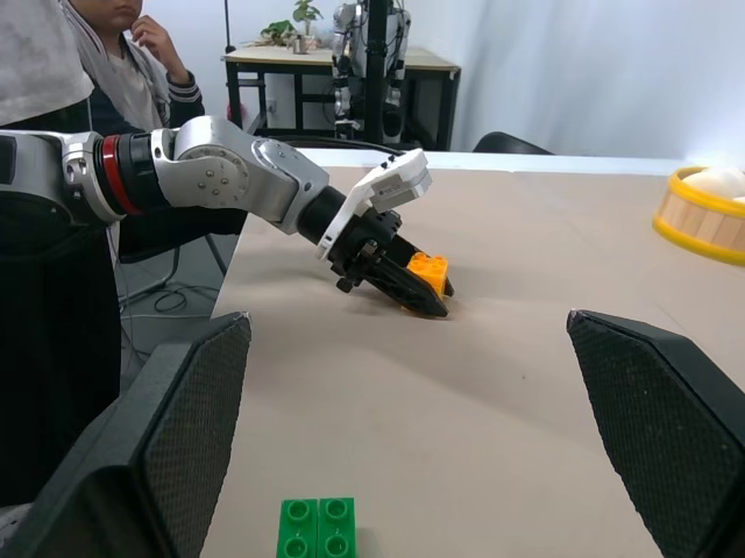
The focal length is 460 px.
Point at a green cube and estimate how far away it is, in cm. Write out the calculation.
Location: (298, 520)
Edges: (279, 528), (317, 528)
Span in pixels = 317 − 279 = 38 px
Physical span ≈ 1.5 cm
Depth = focal length × physical span ÷ span in pixels = 460 × 1.5 ÷ 38 = 18.2 cm
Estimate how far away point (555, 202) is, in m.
0.619
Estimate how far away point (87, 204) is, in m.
0.330
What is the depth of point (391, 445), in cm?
26.3
